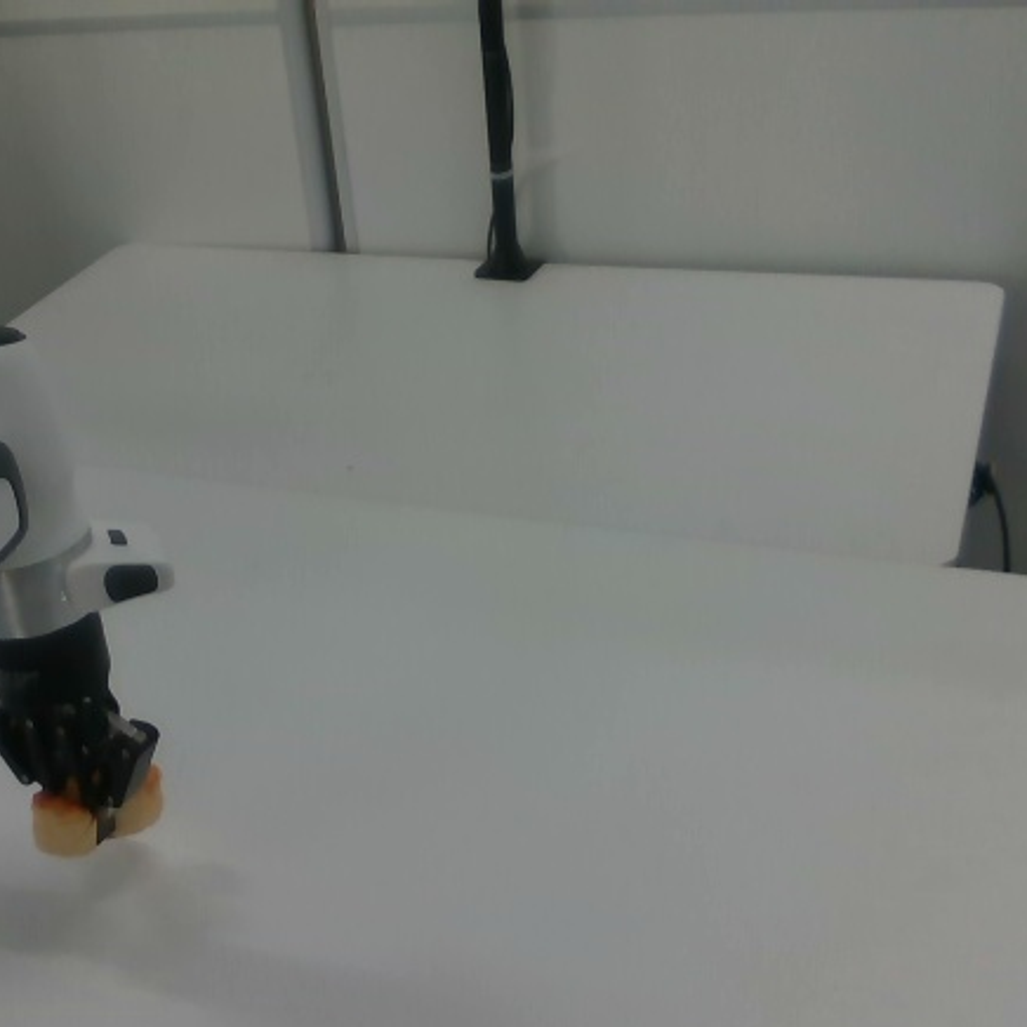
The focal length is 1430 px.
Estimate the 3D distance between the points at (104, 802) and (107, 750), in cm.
3.5
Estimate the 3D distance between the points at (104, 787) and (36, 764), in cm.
5.0
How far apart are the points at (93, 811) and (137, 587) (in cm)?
17.3
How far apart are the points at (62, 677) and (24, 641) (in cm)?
3.1
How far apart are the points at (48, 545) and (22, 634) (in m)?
0.06
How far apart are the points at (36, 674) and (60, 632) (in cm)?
2.9
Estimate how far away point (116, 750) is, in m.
0.90
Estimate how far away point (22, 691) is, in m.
0.87
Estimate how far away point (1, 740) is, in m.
0.95
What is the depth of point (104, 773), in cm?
94.7
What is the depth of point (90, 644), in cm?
88.4
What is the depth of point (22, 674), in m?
0.87
